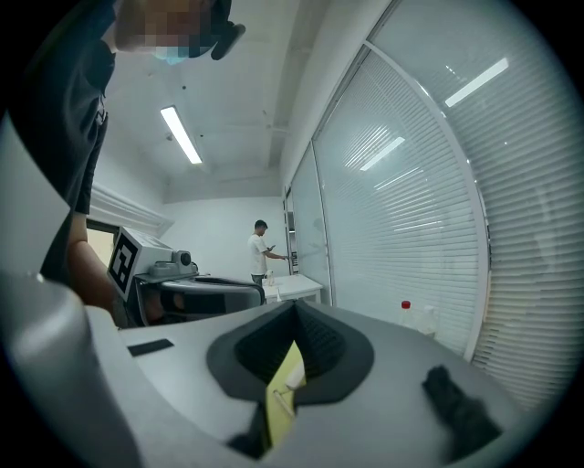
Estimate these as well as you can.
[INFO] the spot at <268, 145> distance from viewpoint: 269.0 cm
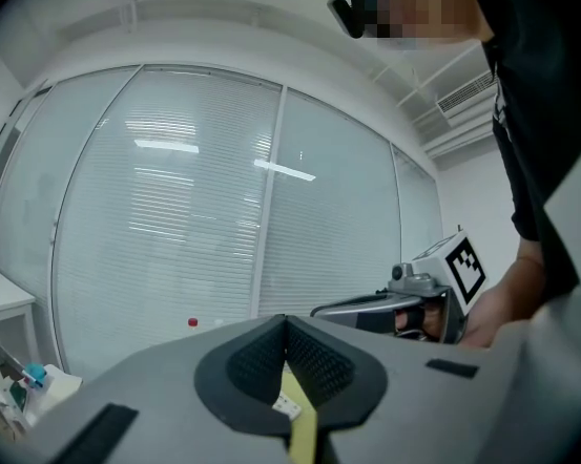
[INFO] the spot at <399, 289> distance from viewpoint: 16.7 cm
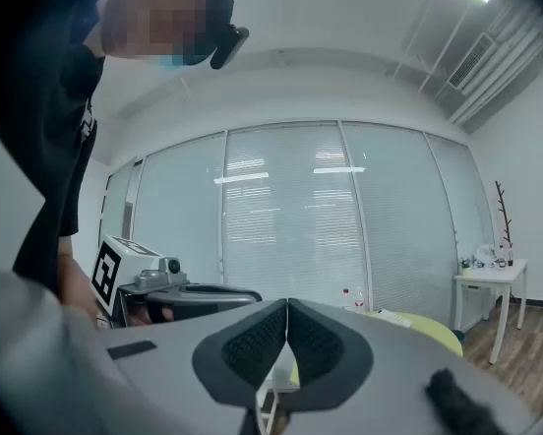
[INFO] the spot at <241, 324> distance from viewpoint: 6.9 cm
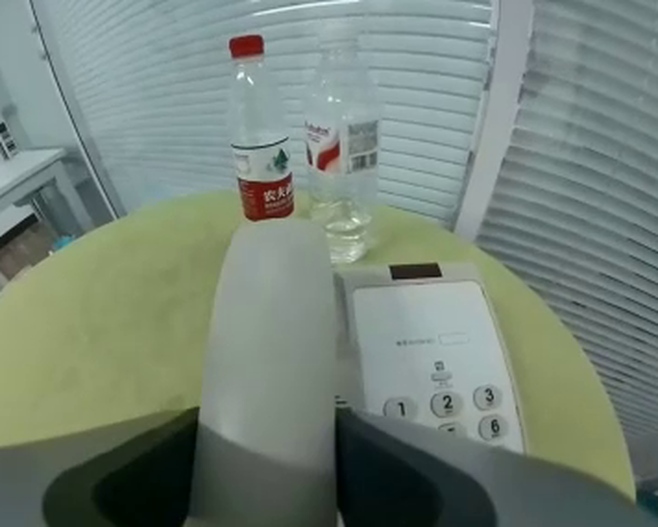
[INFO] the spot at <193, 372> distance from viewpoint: 21.4 cm
